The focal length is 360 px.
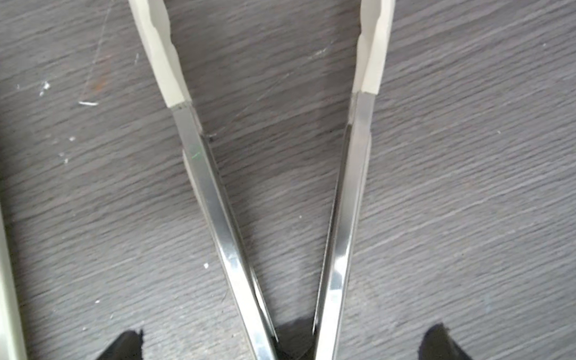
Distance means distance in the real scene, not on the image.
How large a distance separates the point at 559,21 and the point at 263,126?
0.469 feet

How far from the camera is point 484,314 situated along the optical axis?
0.174 metres

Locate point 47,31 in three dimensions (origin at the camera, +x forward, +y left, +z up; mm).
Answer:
(139, 98, 57)

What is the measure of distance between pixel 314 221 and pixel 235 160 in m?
0.043

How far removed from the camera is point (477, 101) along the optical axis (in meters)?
0.160

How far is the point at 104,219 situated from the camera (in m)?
0.152

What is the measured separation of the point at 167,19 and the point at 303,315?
13.3cm

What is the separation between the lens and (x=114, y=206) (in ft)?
0.498

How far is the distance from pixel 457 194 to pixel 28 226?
0.187 metres

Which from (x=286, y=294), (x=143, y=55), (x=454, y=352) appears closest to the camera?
(x=454, y=352)

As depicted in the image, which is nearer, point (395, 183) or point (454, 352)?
point (454, 352)

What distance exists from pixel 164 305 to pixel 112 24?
113mm

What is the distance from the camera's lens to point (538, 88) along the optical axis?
0.530ft

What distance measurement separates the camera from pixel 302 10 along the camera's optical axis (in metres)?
0.147

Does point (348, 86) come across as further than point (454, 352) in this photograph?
Yes

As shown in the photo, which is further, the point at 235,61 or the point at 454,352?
the point at 235,61

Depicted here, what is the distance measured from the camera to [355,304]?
6.60 inches

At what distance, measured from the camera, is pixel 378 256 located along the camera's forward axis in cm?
16.6

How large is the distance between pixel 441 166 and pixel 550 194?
0.181ft

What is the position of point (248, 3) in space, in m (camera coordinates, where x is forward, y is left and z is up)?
(0.145, 0.017, 0.070)

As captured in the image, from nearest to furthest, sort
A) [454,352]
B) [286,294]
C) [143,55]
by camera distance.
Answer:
[454,352], [143,55], [286,294]

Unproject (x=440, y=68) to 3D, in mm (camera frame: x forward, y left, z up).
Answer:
(156, -68, 47)

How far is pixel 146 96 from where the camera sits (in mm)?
147
